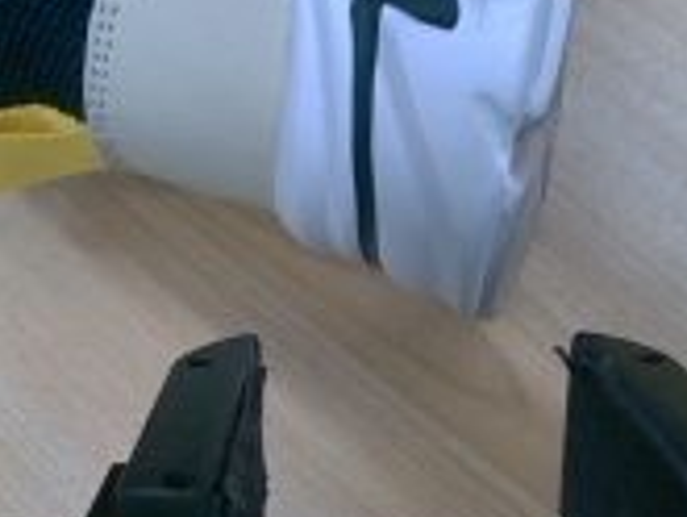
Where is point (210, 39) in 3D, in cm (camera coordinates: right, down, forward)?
(-1.8, -3.0, 12.8)

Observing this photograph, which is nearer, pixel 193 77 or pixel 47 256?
pixel 193 77

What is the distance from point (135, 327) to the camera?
0.19m

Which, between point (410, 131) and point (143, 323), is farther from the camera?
point (143, 323)

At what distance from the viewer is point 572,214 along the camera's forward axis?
18.3 centimetres

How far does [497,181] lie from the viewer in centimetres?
11.2

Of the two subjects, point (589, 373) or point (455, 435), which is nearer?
point (589, 373)

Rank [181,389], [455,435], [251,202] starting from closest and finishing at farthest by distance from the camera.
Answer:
1. [181,389]
2. [251,202]
3. [455,435]

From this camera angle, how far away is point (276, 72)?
0.412 feet

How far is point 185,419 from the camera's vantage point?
8.5cm

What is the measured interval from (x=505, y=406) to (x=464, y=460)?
0.01 m

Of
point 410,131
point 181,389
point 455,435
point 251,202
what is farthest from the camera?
point 455,435

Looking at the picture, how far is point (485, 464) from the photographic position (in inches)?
6.89

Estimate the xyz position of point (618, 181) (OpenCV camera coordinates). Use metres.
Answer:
(0.055, -0.015, 0.183)

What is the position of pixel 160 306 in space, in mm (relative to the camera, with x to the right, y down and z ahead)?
(-38, 10, 186)

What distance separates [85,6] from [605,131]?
104mm

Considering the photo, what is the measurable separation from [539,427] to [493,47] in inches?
3.57

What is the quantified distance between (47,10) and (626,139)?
0.11 meters

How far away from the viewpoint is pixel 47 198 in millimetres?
192

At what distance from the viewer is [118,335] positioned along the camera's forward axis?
7.31 inches

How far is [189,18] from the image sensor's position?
0.13 m

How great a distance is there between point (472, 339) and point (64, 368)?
3.29 inches

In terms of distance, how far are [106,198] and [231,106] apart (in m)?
0.07
